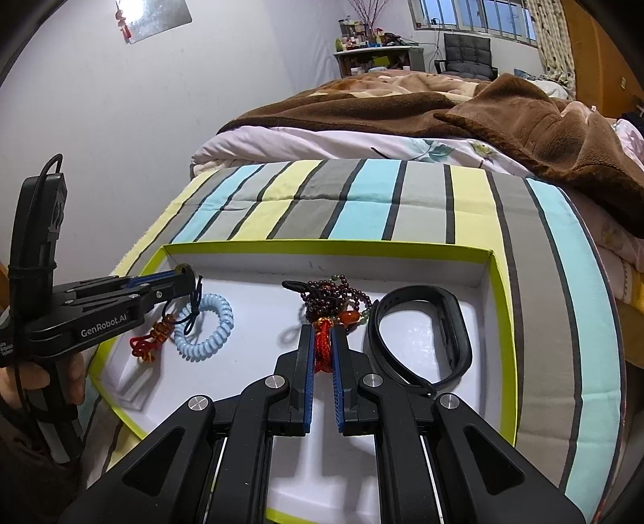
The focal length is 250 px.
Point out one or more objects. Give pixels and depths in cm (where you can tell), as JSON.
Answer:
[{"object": "pale blue coil band", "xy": [207, 327]}, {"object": "dark bead string", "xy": [338, 294]}, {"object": "red knot tassel", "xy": [147, 343], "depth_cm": 15.8}, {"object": "black wristband", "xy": [423, 335], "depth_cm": 13.3}]

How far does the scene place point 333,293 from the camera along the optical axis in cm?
14.3

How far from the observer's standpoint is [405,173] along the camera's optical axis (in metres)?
0.242

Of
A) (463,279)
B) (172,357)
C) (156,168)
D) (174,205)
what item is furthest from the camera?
(156,168)

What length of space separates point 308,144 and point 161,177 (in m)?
1.004

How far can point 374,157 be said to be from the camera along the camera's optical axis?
1.303 feet

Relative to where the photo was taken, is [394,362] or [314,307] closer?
[394,362]

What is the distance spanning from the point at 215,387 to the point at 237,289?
8.0cm

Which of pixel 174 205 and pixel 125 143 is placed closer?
pixel 174 205

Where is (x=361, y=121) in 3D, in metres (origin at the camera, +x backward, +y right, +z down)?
(-0.521, 0.101, -0.364)

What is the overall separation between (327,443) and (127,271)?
324 millimetres

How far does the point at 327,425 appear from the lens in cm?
11.2

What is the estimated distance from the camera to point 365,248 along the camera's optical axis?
0.150 metres

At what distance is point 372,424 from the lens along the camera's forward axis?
0.063 metres

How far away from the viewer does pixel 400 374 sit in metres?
0.107

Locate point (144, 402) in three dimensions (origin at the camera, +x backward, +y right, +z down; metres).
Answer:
(-0.137, -0.137, 0.102)

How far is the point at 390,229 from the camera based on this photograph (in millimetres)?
197

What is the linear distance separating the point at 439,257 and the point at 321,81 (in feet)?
7.291
